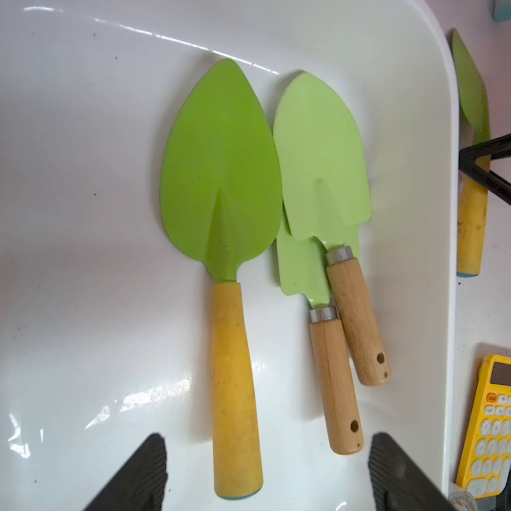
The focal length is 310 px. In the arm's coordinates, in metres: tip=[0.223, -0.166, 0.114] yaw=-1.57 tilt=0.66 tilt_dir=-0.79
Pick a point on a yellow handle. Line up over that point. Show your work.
Yellow handle: pixel (235, 429)
Spot straight below the gripper: (185, 368)
Gap right in the image ≈ 0.016 m
Gap up in the image ≈ -0.023 m
Image right, in the arm's axes = (cos(yaw), sin(yaw)) = (cos(-1.57), sin(-1.57)) = (0.001, -1.000)
Image up, in the arm's axes = (-sin(yaw), cos(yaw)) = (1.000, 0.001)
Move = gap right * image right + gap up * image up = 0.016 * (0.001, -1.000) + (-0.023) * (1.000, 0.001) = (-0.023, -0.016) m
Target = tip + move = (0.223, -0.166) + (-0.023, -0.016) = (0.200, -0.182) m
Distance to move = sqrt((-0.023)^2 + (-0.016)^2) = 0.028 m
Lined up before the move (within 0.02 m)? 0.028 >= 0.02, so no
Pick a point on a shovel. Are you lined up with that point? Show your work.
Shovel: pixel (220, 179)
Spot straight below the gripper: (185, 368)
Gap right in the image ≈ 0.018 m
Gap up in the image ≈ 0.100 m
Image right, in the arm's axes = (cos(yaw), sin(yaw)) = (cos(-1.57), sin(-1.57)) = (0.001, -1.000)
Image up, in the arm's axes = (-sin(yaw), cos(yaw)) = (1.000, 0.001)
Move = gap right * image right + gap up * image up = 0.018 * (0.001, -1.000) + 0.100 * (1.000, 0.001) = (0.100, -0.018) m
Target = tip + move = (0.223, -0.166) + (0.100, -0.018) = (0.323, -0.184) m
Distance to move = sqrt(0.100^2 + (-0.018)^2) = 0.102 m
Lined up (within 0.02 m)? 0.102 >= 0.02, so no
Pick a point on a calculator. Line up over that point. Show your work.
Calculator: pixel (504, 374)
Spot straight below the gripper: (185, 368)
Gap right in the image ≈ 0.315 m
Gap up in the image ≈ -0.047 m
Image right, in the arm's axes = (cos(yaw), sin(yaw)) = (cos(-1.57), sin(-1.57)) = (0.001, -1.000)
Image up, in the arm's axes = (-sin(yaw), cos(yaw)) = (1.000, 0.001)
Move = gap right * image right + gap up * image up = 0.315 * (0.001, -1.000) + (-0.047) * (1.000, 0.001) = (-0.047, -0.315) m
Target = tip + move = (0.223, -0.166) + (-0.047, -0.315) = (0.176, -0.481) m
Distance to move = sqrt((-0.047)^2 + (-0.315)^2) = 0.318 m
Lined up before the move (within 0.02 m)? 0.318 >= 0.02, so no
